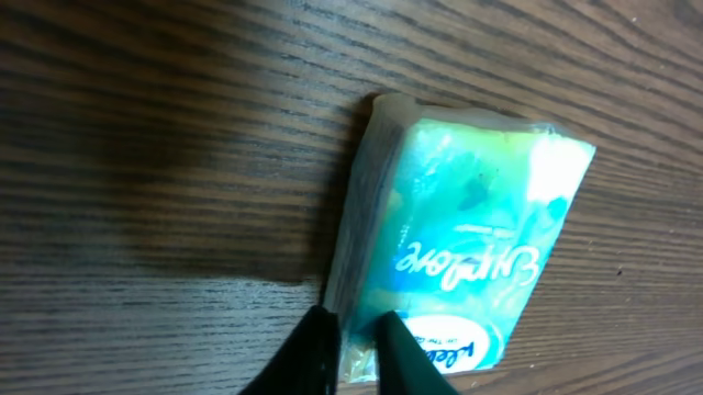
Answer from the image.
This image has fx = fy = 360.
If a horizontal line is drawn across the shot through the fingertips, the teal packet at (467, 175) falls above it.
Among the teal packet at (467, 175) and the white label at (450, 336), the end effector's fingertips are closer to the white label.
